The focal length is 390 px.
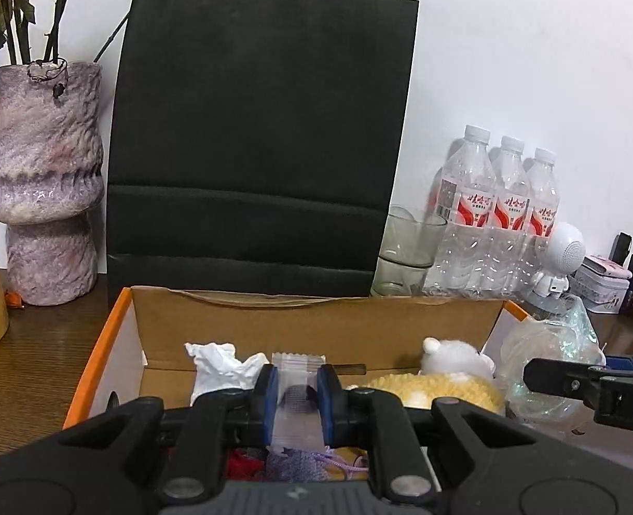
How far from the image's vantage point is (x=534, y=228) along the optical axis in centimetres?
47.6

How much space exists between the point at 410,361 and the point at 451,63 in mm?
364

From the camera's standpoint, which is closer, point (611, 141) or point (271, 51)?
point (271, 51)

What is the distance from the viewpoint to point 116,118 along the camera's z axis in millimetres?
283

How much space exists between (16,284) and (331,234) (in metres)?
0.328

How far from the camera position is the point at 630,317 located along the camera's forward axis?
0.547 m

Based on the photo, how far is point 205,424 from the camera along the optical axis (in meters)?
0.078

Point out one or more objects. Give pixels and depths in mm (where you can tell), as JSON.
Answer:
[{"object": "black paper bag", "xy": [259, 138], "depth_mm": 318}, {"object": "purple vase", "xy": [43, 180], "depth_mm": 279}, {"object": "small clear zip bag", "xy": [298, 398]}]

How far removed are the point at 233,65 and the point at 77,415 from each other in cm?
28.3

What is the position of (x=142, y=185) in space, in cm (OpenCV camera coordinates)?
(-15.0, -6.4, 30.8)

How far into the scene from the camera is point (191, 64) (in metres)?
0.286

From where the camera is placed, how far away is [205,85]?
0.295 metres

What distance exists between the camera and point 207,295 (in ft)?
0.883

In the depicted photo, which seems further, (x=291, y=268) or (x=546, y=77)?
(x=546, y=77)

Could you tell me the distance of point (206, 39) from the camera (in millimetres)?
283

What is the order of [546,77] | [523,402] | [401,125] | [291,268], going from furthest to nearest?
[546,77]
[291,268]
[401,125]
[523,402]

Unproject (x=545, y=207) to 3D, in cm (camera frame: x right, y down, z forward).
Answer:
(31.8, -7.2, 46.8)
